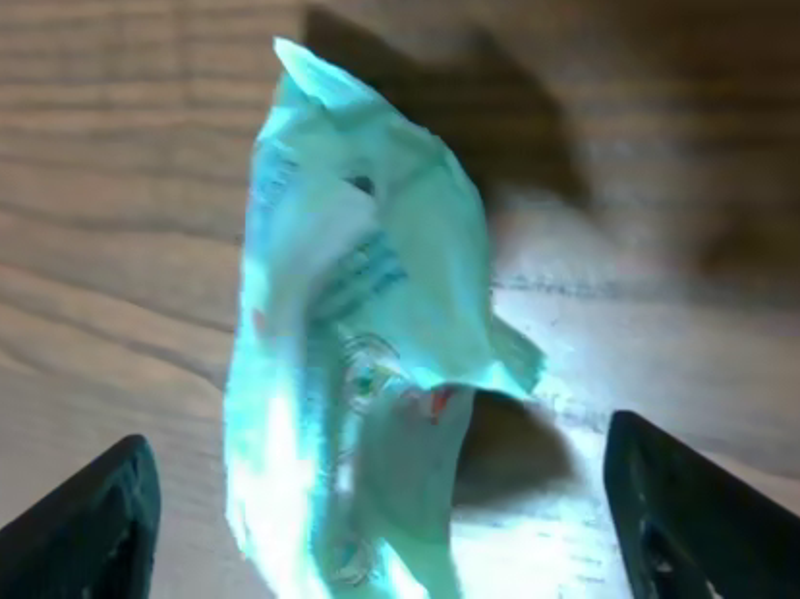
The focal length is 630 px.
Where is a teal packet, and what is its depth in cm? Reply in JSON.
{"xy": [371, 331], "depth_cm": 10.2}
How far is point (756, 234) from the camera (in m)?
0.107
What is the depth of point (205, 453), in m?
0.178
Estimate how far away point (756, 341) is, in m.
0.112
